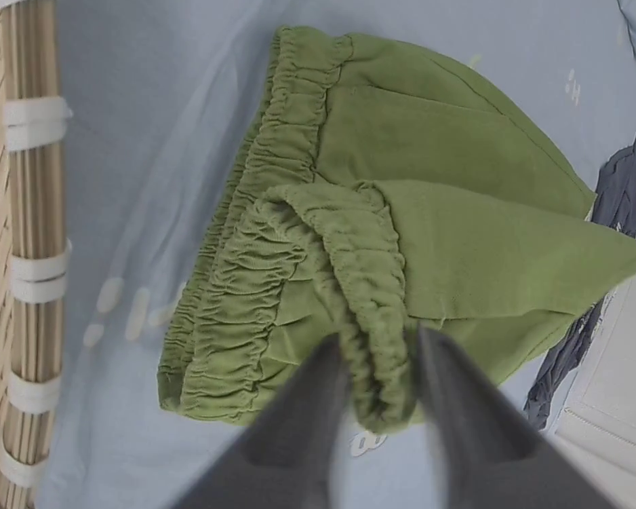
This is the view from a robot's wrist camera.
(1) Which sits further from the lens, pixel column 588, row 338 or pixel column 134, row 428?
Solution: pixel column 588, row 338
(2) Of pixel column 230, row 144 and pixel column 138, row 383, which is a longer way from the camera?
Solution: pixel column 138, row 383
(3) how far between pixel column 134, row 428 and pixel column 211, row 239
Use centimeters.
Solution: 11.4
